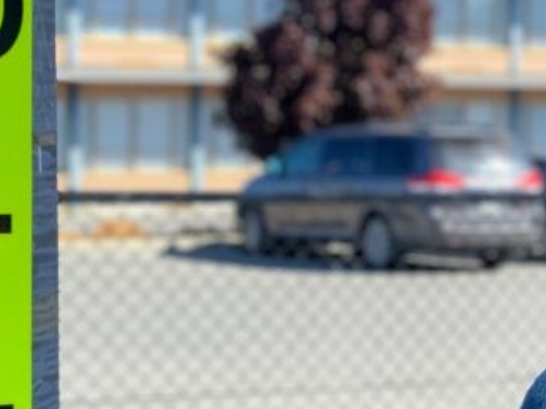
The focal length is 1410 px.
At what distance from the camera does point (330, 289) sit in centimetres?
1438

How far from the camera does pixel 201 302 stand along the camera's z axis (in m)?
13.7

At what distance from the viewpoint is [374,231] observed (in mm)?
15914

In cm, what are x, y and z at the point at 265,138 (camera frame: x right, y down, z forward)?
(-13, -123, 2614)

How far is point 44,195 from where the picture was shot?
5.33 ft

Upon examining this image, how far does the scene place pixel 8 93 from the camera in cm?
157

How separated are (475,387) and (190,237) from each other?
33.7ft

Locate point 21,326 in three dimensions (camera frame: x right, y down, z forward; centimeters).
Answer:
(-28, 13, 158)

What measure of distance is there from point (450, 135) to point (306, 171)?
2497mm

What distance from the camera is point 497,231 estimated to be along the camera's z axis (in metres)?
15.5

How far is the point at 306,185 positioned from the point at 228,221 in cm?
371

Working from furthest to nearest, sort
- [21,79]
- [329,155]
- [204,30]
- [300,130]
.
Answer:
[204,30] > [300,130] > [329,155] > [21,79]

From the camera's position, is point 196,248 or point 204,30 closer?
point 196,248

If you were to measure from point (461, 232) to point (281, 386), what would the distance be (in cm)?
621

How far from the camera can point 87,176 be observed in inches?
1251

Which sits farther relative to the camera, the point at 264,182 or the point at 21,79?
the point at 264,182

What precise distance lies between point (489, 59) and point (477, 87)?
81 cm

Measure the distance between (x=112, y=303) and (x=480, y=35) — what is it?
22309 millimetres

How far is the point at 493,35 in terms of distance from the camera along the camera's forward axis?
3428cm

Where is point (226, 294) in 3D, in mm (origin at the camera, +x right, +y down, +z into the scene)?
(-468, 910, 14330)

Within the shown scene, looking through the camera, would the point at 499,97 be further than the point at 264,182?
Yes

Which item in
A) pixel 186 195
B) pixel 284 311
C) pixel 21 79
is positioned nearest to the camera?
pixel 21 79

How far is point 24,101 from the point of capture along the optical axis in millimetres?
1583
